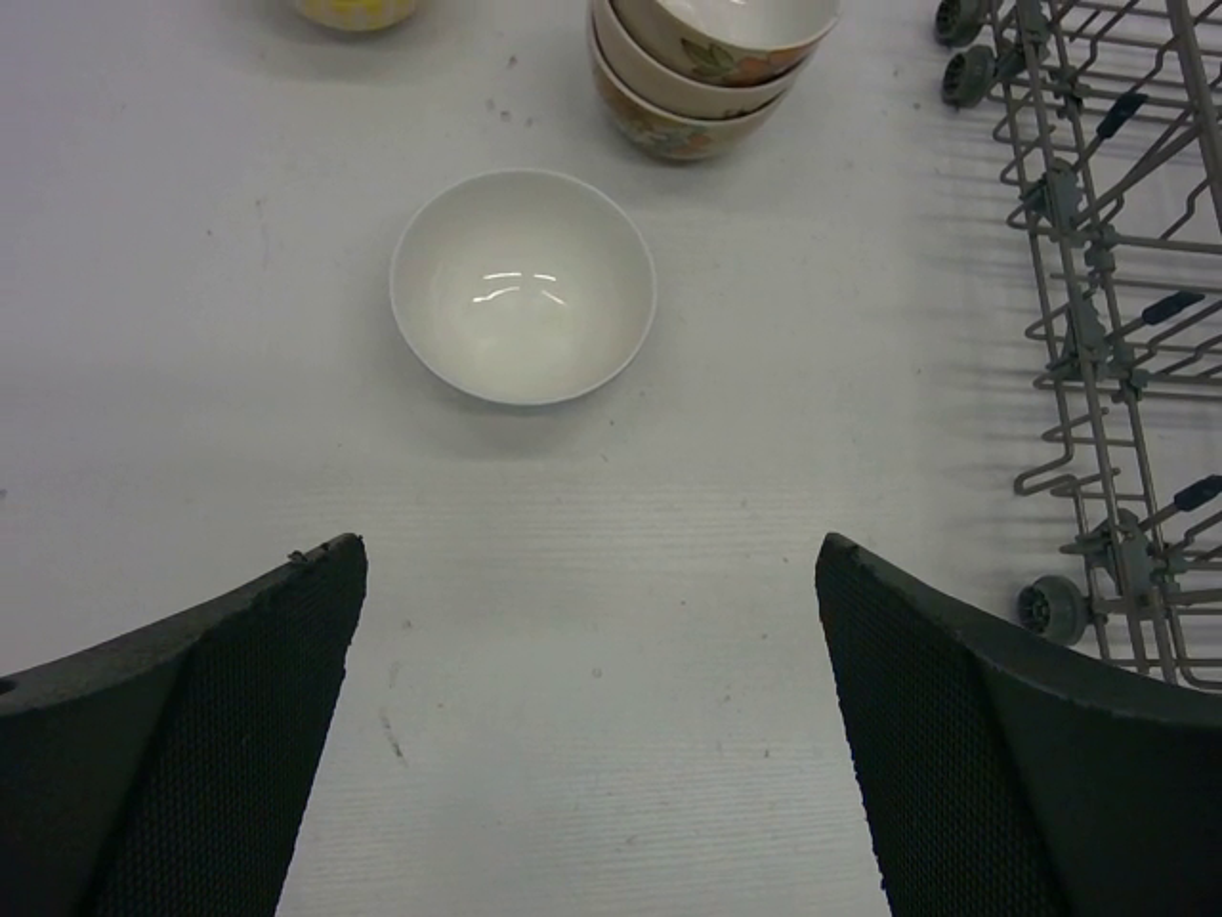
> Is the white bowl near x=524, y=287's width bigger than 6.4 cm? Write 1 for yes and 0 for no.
1
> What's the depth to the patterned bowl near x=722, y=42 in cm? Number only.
31.9
